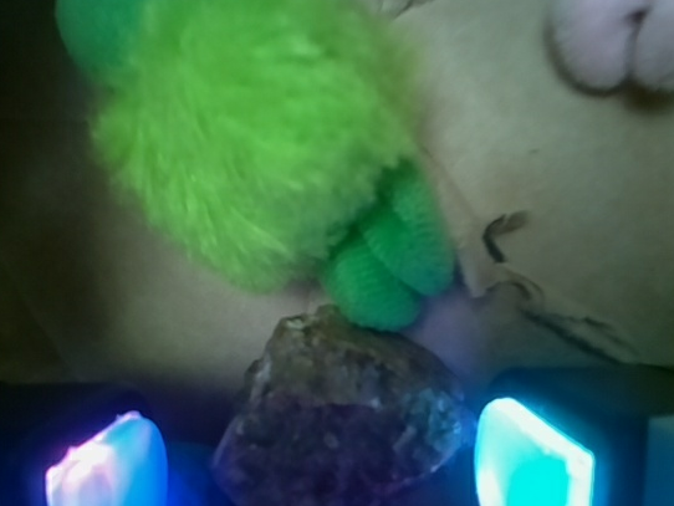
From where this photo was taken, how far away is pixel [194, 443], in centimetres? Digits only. 8.1
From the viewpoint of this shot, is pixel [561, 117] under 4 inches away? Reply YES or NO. YES
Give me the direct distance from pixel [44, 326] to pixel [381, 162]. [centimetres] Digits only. 8.2
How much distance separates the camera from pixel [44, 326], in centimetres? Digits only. 8.4
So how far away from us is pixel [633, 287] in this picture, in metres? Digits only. 0.075
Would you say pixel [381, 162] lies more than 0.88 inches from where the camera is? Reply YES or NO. YES
